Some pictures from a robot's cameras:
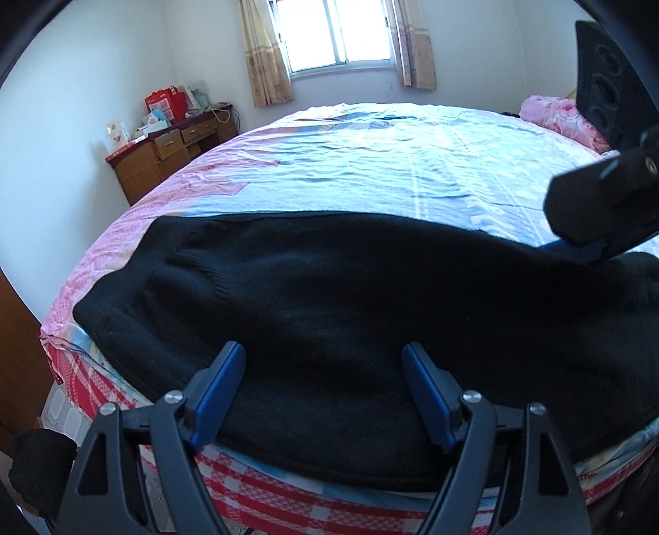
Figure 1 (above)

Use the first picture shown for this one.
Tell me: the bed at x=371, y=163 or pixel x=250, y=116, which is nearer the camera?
bed at x=371, y=163
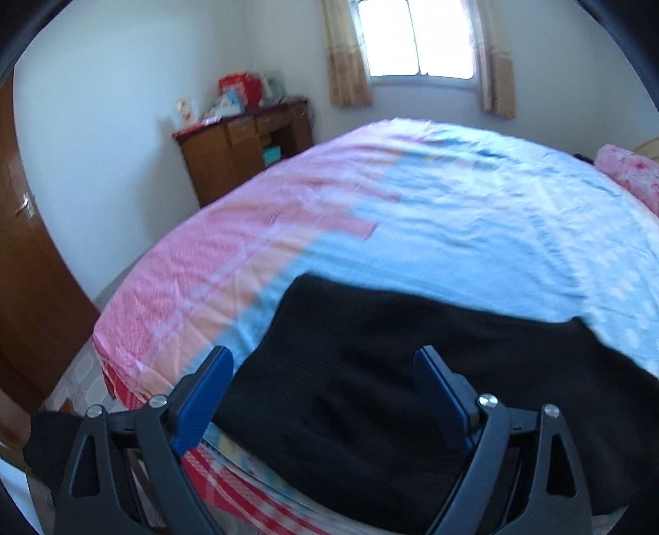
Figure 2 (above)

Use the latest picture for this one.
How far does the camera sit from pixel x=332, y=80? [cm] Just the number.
168.7
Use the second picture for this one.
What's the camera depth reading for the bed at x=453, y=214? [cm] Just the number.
30.0
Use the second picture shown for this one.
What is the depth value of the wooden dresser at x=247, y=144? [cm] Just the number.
151.9
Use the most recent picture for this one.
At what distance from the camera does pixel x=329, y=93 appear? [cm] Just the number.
186.3
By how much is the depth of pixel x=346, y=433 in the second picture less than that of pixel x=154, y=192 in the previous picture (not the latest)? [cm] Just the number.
26.1
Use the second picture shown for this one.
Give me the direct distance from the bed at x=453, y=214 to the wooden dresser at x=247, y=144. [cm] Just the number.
165.2
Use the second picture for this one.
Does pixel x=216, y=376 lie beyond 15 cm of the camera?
no
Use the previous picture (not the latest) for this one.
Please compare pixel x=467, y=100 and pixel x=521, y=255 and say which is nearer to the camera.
pixel x=521, y=255
